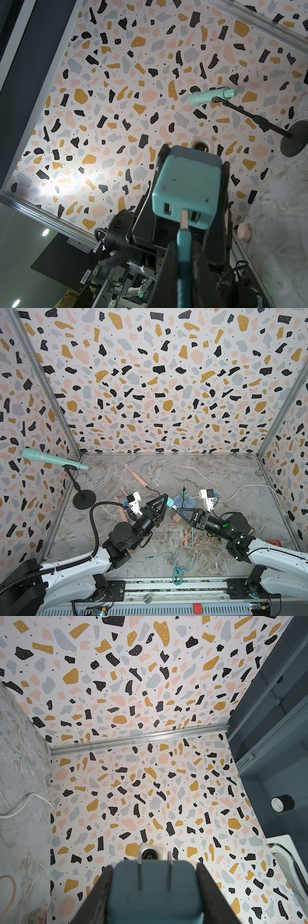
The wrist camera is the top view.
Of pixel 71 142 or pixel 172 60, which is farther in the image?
pixel 71 142

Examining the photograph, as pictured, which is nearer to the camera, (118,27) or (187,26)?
(187,26)

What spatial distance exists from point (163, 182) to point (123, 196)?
0.683m

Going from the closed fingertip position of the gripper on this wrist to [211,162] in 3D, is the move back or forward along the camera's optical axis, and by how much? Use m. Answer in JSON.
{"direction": "forward", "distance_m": 0.019}

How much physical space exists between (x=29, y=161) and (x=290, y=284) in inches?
38.35

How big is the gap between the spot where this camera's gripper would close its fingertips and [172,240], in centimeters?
6.0

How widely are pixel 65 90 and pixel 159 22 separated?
0.471 m

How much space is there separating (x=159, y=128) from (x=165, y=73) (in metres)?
0.207

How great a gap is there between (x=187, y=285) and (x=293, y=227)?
1.411 feet

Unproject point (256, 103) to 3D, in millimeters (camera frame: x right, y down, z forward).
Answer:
(413, -190, 628)

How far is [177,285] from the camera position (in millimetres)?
74

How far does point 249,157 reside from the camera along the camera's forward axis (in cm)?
64.2

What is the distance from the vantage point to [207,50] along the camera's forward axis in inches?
25.98

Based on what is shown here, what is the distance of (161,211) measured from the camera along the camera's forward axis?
0.365 feet

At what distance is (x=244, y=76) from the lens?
0.634 metres

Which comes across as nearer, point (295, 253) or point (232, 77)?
point (295, 253)

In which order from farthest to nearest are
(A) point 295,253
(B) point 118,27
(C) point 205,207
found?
(B) point 118,27, (A) point 295,253, (C) point 205,207

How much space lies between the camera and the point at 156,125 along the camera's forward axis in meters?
0.726

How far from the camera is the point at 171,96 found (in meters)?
0.706

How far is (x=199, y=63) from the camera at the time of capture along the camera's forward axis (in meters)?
0.671

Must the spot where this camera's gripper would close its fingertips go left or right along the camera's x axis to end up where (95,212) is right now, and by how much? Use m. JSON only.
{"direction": "left", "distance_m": 0.254}

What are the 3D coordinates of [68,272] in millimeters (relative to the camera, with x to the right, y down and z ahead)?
(-357, 477, 832)

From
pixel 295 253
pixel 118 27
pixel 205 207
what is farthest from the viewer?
pixel 118 27

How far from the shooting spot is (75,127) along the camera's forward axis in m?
0.801

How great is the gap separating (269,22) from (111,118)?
709mm

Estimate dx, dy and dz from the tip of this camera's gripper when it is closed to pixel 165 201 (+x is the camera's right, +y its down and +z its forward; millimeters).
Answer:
(-11, -24, 11)

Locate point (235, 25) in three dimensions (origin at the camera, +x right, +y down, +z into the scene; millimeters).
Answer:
(321, -470, 627)
